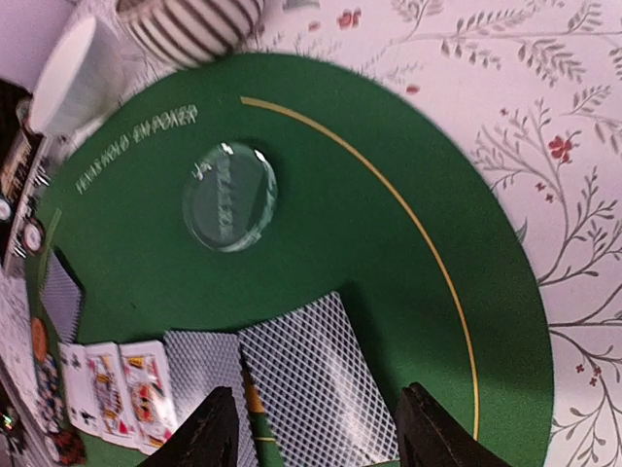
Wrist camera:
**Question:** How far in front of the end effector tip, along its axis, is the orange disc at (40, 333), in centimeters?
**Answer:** approximately 13.6 centimeters

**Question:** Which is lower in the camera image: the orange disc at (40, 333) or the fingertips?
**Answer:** the fingertips

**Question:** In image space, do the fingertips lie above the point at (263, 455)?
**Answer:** yes

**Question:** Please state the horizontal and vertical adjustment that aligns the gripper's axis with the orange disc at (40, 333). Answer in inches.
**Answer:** left 12.0 inches, down 5.1 inches

